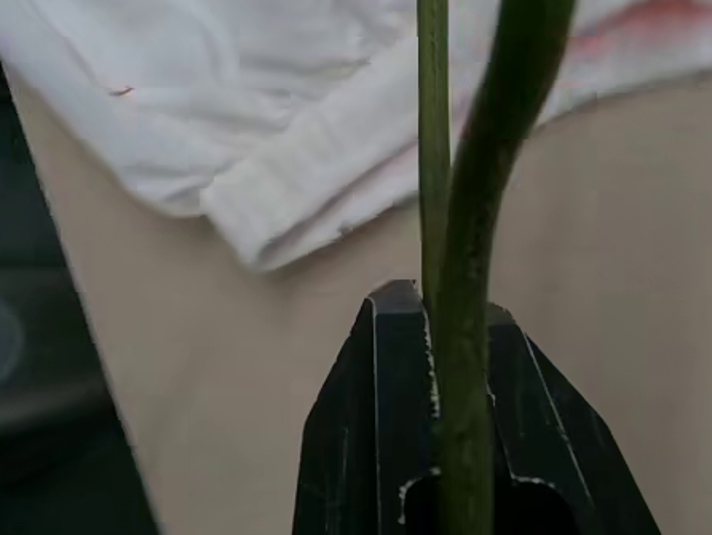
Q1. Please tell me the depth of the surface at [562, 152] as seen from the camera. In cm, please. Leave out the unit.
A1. 19.6

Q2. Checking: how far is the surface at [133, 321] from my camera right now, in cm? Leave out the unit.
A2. 20.1

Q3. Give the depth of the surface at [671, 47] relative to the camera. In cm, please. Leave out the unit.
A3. 19.2

